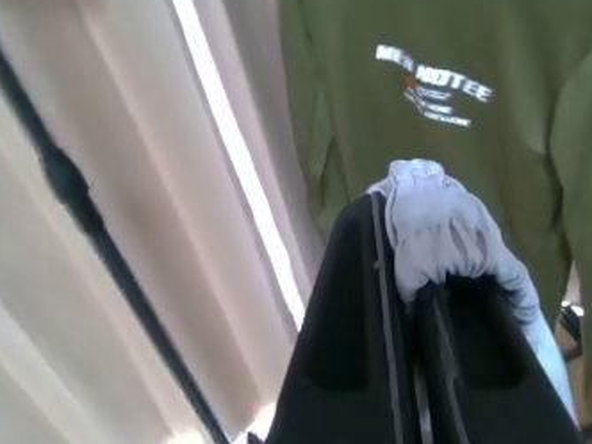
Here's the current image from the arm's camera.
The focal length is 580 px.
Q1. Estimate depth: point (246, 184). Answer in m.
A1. 0.871 metres.

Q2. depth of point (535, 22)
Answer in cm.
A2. 47.2 centimetres.

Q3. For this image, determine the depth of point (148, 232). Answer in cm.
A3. 88.3 centimetres.

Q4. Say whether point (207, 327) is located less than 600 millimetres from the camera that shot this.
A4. No.

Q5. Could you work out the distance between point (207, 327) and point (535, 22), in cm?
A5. 75.9 centimetres.

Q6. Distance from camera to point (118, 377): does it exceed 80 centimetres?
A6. Yes.

